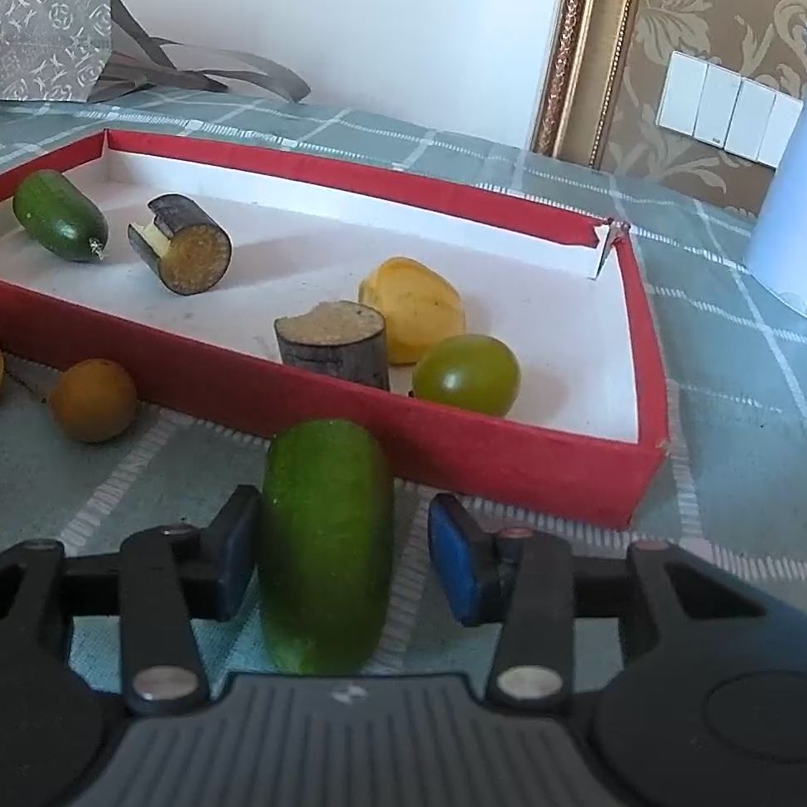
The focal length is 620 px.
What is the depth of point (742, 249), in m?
0.447
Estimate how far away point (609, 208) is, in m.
0.467
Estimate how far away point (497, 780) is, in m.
0.043
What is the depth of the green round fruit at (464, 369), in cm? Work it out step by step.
Actual span ≈ 3.3 cm
Edges: (421, 359), (520, 382)
Span in the image = sqrt((520 - 421)^2 + (382 - 359)^2) = 102 px
Depth = focal length * actual span / span in the image = 620 * 3.3 / 102 = 20.1 cm
